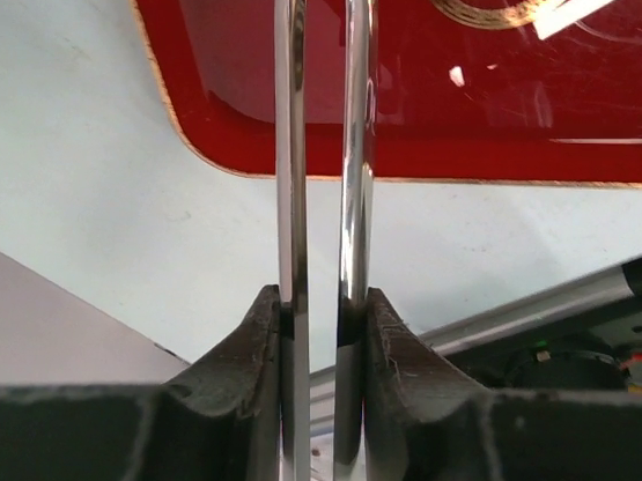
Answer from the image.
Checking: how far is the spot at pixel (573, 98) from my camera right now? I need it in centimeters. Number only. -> 18.4
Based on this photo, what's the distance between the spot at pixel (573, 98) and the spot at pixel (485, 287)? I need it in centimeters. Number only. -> 11.8
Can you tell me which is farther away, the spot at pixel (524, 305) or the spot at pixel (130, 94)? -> spot at pixel (524, 305)
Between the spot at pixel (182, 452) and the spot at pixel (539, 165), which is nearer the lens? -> spot at pixel (182, 452)
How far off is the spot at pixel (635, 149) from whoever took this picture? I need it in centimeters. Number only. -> 19.0
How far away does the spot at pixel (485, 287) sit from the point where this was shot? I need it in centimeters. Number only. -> 27.2
